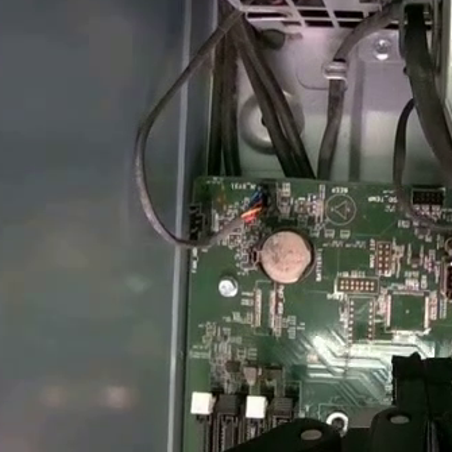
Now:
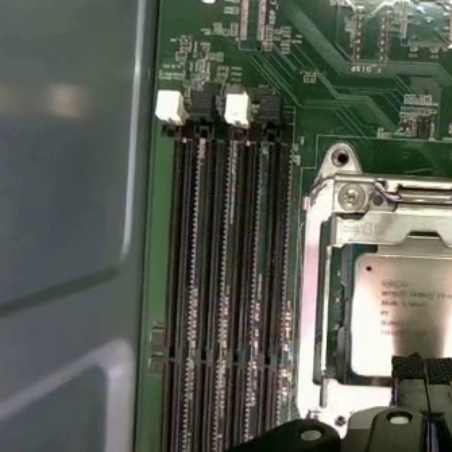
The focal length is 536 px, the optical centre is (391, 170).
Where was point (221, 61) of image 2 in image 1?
[240, 344]
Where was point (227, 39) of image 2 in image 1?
[244, 326]
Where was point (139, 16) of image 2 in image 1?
[173, 315]
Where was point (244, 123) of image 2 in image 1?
[261, 416]
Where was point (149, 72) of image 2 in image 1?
[181, 355]
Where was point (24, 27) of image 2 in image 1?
[99, 414]
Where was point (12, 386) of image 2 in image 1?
out of view
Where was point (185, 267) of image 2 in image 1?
out of view
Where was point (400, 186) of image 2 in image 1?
out of view
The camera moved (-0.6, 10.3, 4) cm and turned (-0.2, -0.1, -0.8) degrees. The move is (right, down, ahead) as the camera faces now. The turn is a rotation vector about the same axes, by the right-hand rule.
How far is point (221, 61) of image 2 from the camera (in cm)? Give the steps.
Same point in image 1: (240, 344)
Lens distortion: small
Corrected for the turn = (240, 344) rotated by (0.2, 0.1, 0.8) degrees = (239, 340)
Parallax in y = 340 - 61 = 279 px
Pixels from centre = 340 - 170 = 170 px
Depth = (focal length * move down - pixels from centre * move ahead) / parallax = (536 * 10.3 - 170 * 4) / 279 = (5520.8 - 680) / 279 = 4840.8 / 279 = 17.4 cm
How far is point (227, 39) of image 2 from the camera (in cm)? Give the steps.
Same point in image 1: (244, 326)
Lens distortion: small
Corrected for the turn = (244, 326) rotated by (0.2, 0.1, 0.8) degrees = (243, 322)
Parallax in y = 322 - 39 = 283 px
Pixels from centre = 322 - 170 = 152 px
Depth = (focal length * move down - pixels from centre * move ahead) / parallax = (536 * 10.3 - 152 * 4) / 283 = (5520.8 - 608) / 283 = 4912.8 / 283 = 17.4 cm
